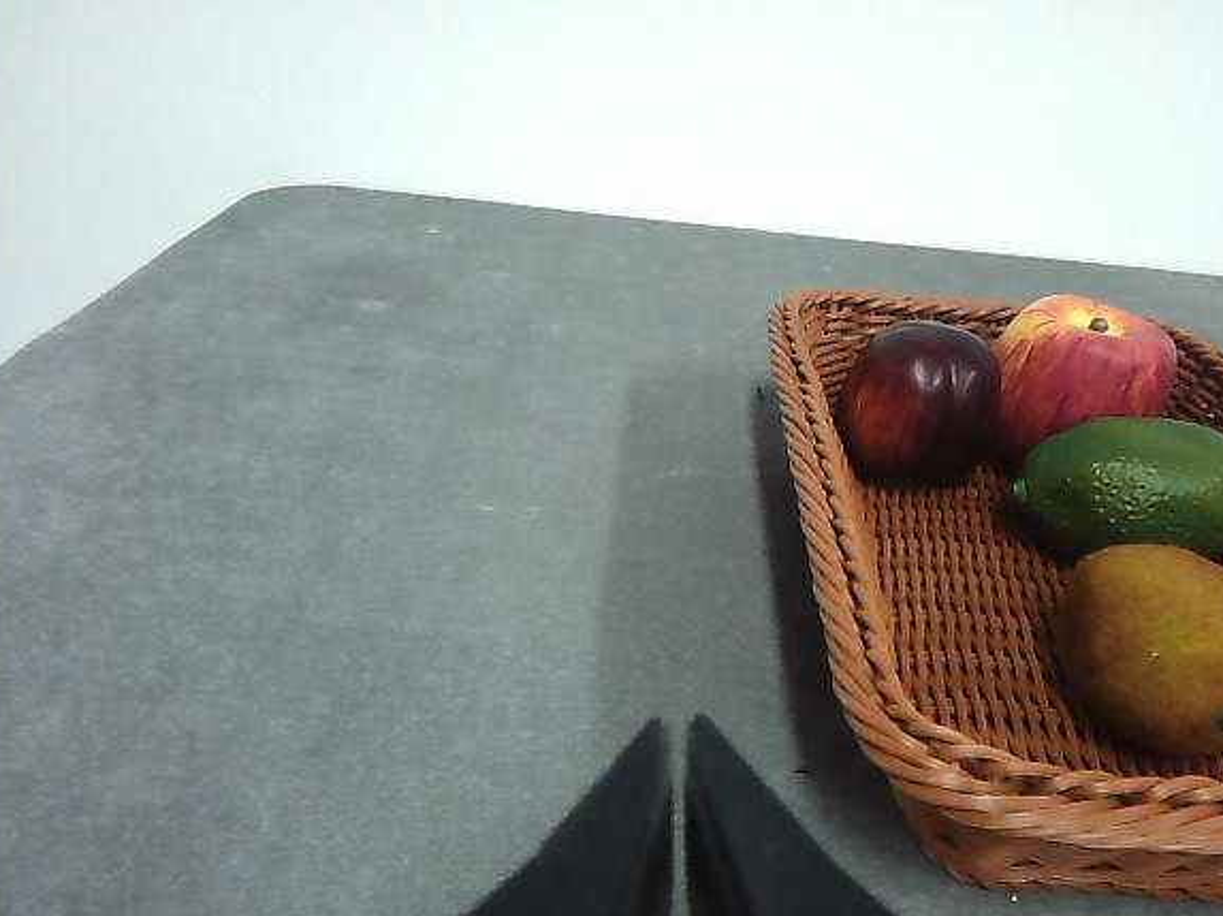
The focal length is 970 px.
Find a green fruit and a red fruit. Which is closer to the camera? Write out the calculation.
Green fruit: at (1113, 479), depth ≈ 32.9 cm
Red fruit: at (916, 400), depth ≈ 36.6 cm
Comparison: 32.9 < 36.6
Answer: green fruit
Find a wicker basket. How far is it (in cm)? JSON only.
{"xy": [1017, 795], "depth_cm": 19.7}
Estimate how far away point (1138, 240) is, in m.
0.715
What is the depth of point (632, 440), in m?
0.424
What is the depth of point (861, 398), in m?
0.381
